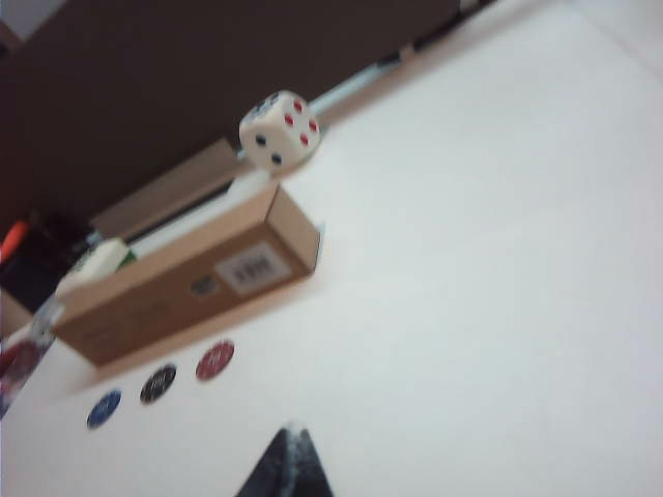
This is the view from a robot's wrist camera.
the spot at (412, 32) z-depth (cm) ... 66.7
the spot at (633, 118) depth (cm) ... 31.6
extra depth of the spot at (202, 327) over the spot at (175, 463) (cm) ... 12.3
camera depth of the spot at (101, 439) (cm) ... 40.3
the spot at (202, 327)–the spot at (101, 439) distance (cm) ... 12.2
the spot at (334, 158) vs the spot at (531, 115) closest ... spot at (531, 115)
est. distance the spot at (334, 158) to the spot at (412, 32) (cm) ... 24.3
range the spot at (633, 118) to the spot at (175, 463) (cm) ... 38.6
